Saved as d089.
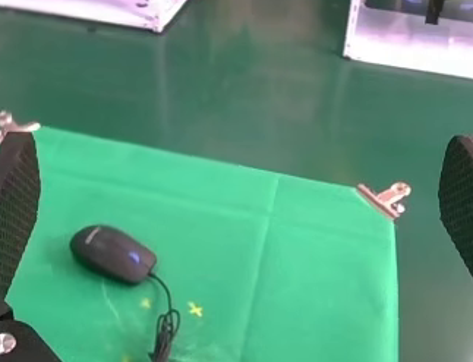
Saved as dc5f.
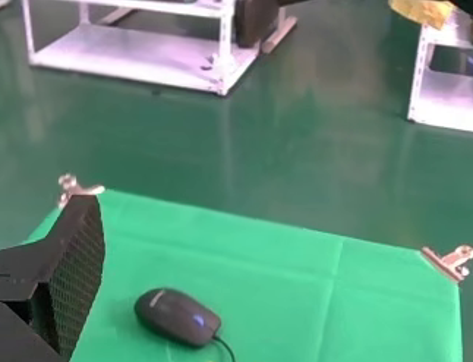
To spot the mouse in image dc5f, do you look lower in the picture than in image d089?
yes
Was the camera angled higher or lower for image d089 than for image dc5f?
lower
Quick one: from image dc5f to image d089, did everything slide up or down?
up
